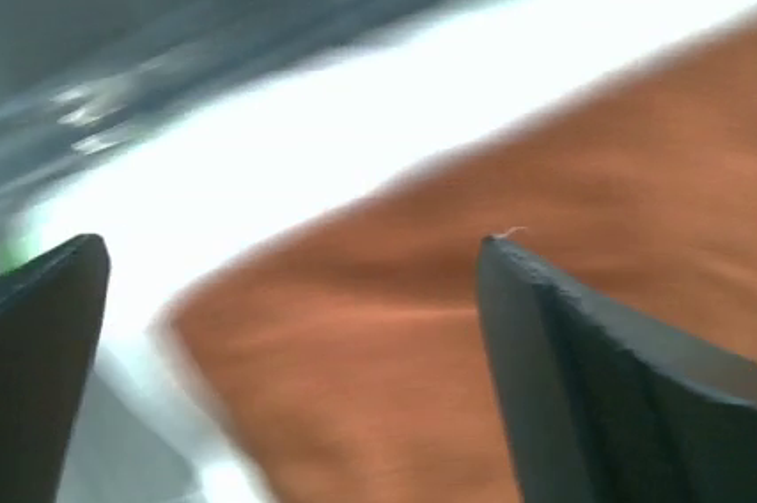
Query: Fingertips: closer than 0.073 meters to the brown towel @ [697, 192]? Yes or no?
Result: No.
